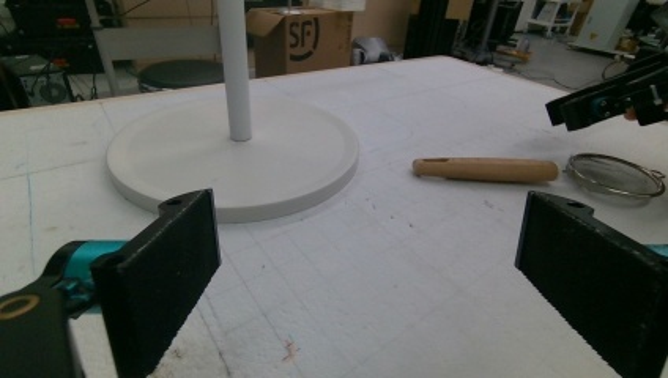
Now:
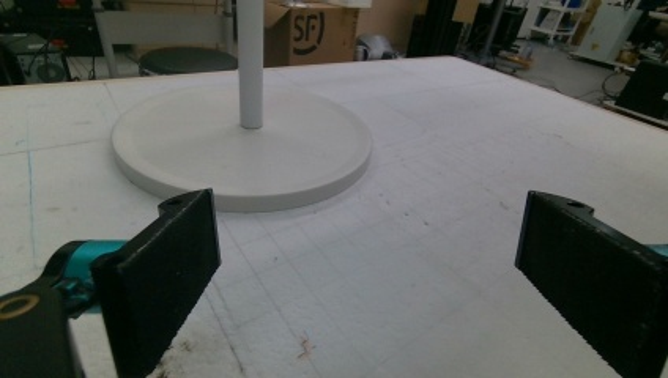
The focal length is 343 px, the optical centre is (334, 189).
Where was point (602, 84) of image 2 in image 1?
[602, 73]
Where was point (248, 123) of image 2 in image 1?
[237, 136]
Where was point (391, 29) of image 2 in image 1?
[387, 30]
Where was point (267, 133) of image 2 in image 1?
[256, 144]
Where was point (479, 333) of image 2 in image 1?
[459, 329]
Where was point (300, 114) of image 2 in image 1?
[289, 123]
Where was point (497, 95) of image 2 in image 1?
[486, 93]
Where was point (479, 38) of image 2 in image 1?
[476, 34]
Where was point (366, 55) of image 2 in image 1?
[363, 58]
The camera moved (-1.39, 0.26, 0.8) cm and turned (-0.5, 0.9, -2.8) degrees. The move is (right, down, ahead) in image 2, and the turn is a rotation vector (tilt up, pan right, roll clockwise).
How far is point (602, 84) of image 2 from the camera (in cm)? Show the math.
In image 1: (602, 73)
Lens distortion: small
With the camera's turn undone = (602, 73) rotated by (0.5, -0.9, 2.8) degrees = (599, 84)
Disparity in x = 599 - 602 = -3 px, too small to triangulate
Estimated depth ~ 317.9 cm
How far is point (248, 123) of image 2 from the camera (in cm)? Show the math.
In image 1: (237, 136)
Lens distortion: small
With the camera's turn undone = (237, 136) rotated by (0.5, -0.9, 2.8) degrees = (234, 128)
Disparity in x = 234 - 248 = -14 px
Pixels from centre = 234 - 334 = -100 px
Depth = (focal length * move right - pixels from centre * move ahead) / disparity = (343 * (-1.39) - (-100) * 0.8) / (-14) = (-476.77 - (-80)) / (-14) = -396.77 / (-14) = 28.3 cm
